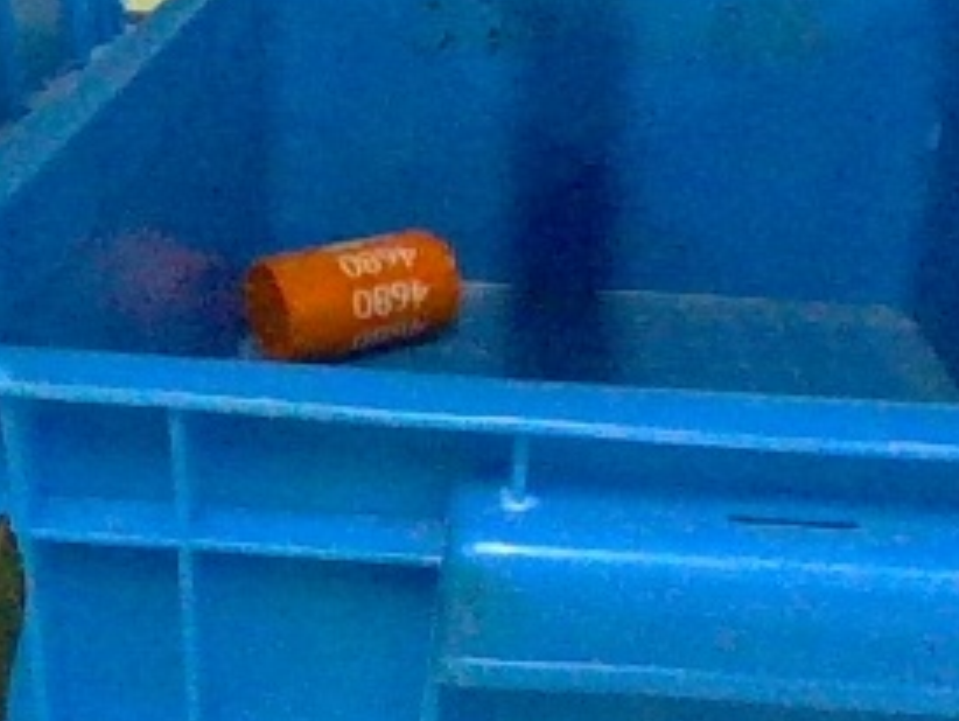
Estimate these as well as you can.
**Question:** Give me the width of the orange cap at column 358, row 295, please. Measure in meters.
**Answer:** 0.04 m

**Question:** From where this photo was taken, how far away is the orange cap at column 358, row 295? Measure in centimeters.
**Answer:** 57 cm

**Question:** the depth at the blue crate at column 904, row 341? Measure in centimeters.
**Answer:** 62 cm

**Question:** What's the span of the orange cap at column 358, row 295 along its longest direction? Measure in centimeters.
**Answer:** 9 cm

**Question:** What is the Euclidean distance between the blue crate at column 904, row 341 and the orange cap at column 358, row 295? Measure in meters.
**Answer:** 0.24 m

